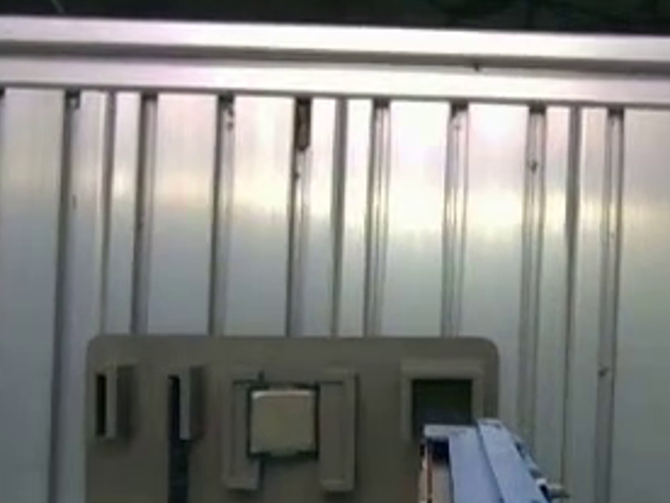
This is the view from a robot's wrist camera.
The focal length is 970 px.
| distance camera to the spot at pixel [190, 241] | 50.5 centimeters |
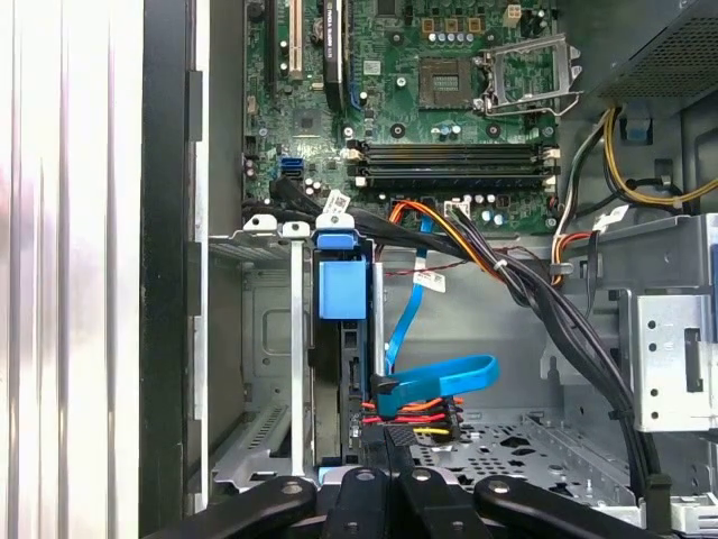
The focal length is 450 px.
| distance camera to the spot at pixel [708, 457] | 20.3 centimeters |
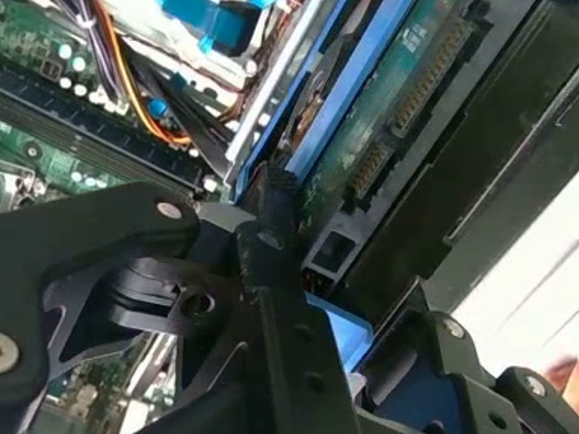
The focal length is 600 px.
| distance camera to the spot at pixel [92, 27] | 28.5 centimeters |
